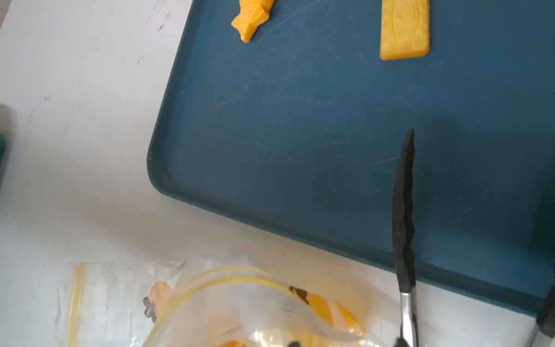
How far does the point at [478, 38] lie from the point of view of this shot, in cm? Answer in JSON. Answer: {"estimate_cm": 19.6}
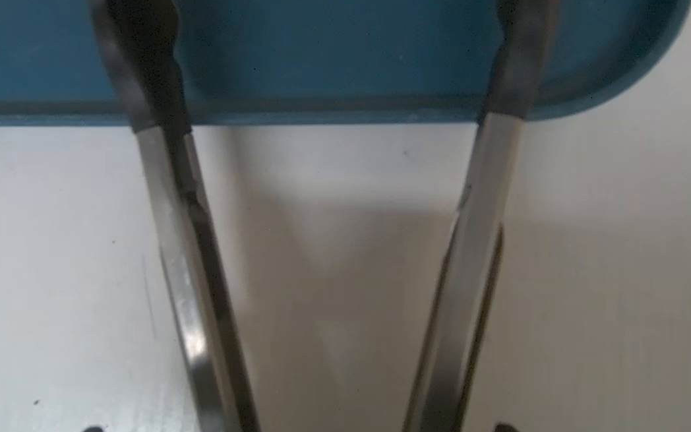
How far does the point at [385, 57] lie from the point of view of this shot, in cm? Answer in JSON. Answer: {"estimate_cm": 12.0}
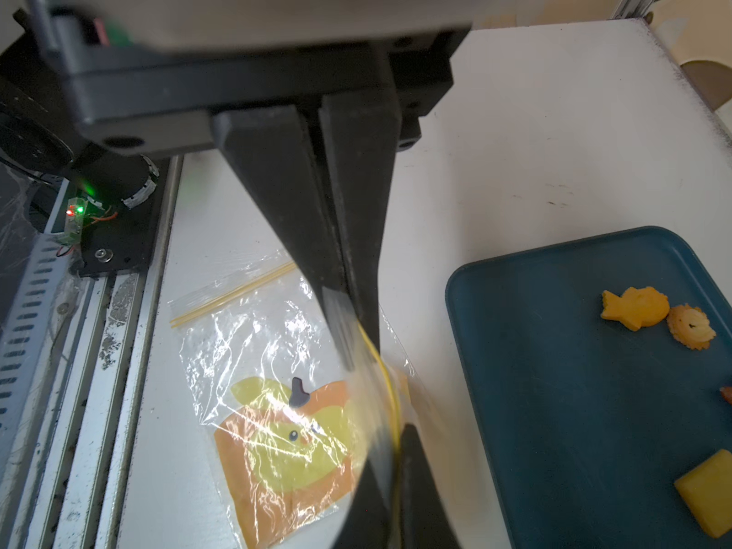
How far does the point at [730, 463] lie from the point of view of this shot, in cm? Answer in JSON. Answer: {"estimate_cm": 22.4}
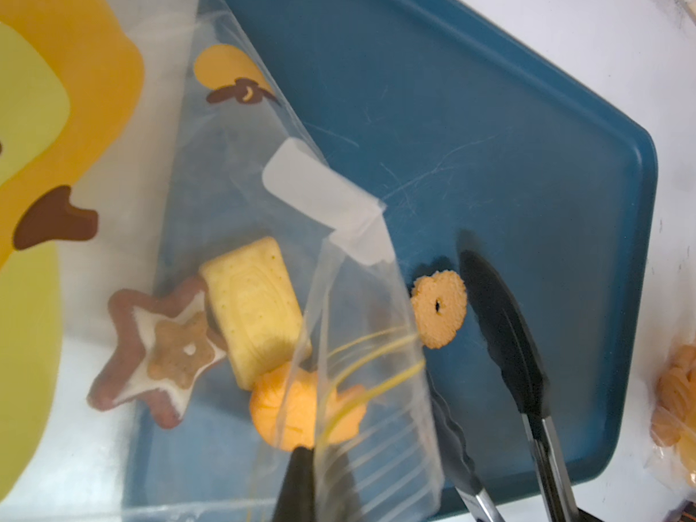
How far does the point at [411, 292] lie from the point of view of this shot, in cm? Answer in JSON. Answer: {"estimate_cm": 21.4}
